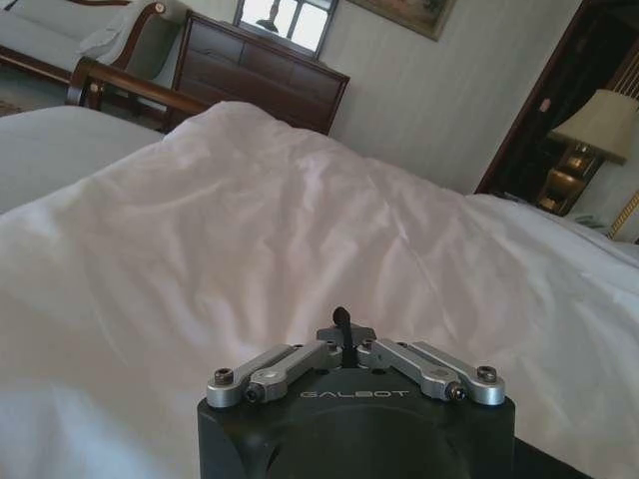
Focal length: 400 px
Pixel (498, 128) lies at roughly 3.50 m from the camera.
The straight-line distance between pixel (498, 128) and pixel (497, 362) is 3.55 m.
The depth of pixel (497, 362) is 0.45 m.
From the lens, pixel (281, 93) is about 2.80 m away.
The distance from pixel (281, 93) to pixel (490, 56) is 1.82 m.
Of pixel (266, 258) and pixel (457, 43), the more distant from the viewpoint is pixel (457, 43).
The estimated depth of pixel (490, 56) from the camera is 3.25 m.
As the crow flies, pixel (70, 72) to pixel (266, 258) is 2.70 m.
